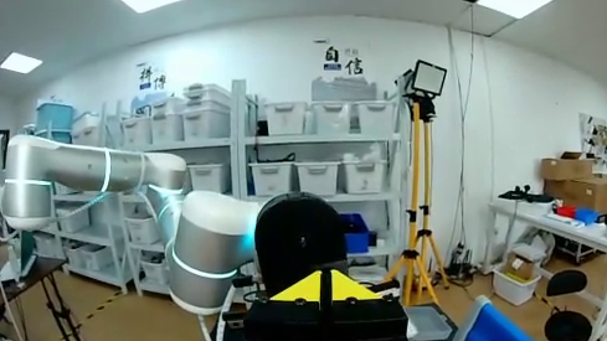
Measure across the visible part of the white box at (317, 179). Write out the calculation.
Actual size ≈ 23.8 cm
Edge pixels: (299, 179), (335, 179)
Size in pixels = 335 − 299 = 36 px
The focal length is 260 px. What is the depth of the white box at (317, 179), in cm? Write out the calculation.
Depth = focal length × actual size ÷ size in pixels = 260 × 23.8 ÷ 36 = 171.9 cm
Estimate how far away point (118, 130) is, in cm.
175.6
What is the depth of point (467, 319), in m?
0.316
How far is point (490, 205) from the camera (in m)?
2.140
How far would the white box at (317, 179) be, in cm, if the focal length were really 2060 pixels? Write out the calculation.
Depth = focal length × actual size ÷ size in pixels = 2060 × 23.8 ÷ 36 = 1361.9 cm
